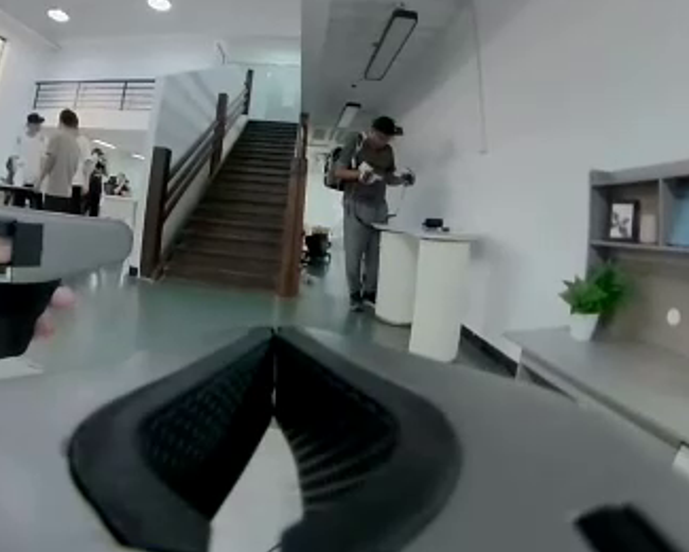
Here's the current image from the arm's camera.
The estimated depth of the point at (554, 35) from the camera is 1.20 m.
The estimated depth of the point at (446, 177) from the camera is 2.70 m.
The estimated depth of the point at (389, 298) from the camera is 2.60 m.
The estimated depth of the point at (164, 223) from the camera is 3.01 m.
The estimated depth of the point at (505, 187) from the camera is 1.88 m.
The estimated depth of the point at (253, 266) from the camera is 3.35 m.
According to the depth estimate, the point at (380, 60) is 2.51 m from the camera.
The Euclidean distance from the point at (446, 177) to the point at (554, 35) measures 1.54 m.
